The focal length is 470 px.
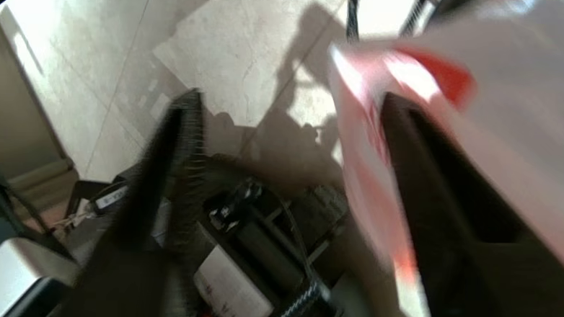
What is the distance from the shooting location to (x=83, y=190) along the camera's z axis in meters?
0.69

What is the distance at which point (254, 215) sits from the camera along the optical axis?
0.54 m

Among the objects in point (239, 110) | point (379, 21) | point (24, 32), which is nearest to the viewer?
point (379, 21)

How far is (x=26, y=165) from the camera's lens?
1102 millimetres

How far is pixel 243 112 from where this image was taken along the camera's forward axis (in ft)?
2.46

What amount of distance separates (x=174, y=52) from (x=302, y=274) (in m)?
0.46

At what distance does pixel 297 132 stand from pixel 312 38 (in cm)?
14.5

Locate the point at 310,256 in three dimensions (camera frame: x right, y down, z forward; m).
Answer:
(0.034, 0.122, 0.598)

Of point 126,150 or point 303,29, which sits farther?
point 126,150

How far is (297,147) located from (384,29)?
0.740 ft

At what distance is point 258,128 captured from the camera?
74.5 centimetres

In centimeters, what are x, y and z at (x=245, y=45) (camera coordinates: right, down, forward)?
(-5.8, -17.8, 71.5)

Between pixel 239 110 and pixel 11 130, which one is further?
pixel 11 130

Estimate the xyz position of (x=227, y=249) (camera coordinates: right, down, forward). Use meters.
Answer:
(-0.060, 0.097, 0.512)

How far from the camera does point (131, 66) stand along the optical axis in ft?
2.83

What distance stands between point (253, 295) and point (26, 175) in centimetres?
80.6

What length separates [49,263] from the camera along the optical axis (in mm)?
444

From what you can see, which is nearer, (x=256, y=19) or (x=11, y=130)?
(x=256, y=19)

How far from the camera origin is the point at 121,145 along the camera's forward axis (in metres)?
0.96

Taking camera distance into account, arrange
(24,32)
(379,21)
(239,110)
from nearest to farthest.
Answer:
(379,21) < (239,110) < (24,32)

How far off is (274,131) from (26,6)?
0.70m

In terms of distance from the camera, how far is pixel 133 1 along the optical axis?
80.4cm

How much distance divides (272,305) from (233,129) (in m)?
0.35
